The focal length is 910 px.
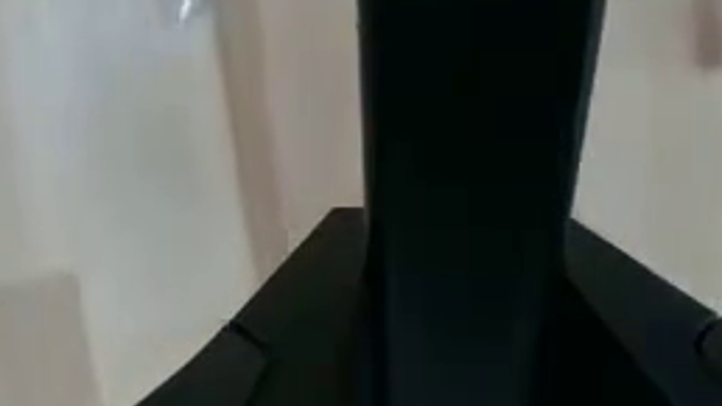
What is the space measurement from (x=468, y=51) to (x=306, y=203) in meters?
0.173

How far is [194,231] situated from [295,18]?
0.059m

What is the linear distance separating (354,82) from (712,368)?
0.167 m

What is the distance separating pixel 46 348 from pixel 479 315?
0.597ft

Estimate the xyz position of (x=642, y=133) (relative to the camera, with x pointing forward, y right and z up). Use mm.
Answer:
(237, 74, 19)

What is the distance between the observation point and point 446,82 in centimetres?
6.3

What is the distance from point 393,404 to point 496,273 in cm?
1.8

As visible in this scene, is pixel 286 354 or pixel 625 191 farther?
pixel 625 191

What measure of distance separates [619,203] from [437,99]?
0.187 metres

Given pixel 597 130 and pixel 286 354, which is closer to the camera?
pixel 286 354

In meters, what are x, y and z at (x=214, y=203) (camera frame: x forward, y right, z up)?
(0.231, -0.037, 0.000)

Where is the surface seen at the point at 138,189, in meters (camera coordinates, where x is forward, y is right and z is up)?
(0.229, -0.055, 0.004)

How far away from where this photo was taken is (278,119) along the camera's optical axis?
0.228 metres

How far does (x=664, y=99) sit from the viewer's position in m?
0.236

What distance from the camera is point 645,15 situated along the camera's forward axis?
231mm

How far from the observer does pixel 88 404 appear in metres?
0.239

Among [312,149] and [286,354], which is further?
[312,149]

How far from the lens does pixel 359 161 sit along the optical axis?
9.13 inches

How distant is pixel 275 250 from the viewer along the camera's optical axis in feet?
0.771

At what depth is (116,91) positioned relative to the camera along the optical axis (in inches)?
8.81

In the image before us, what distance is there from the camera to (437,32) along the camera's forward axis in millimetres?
61
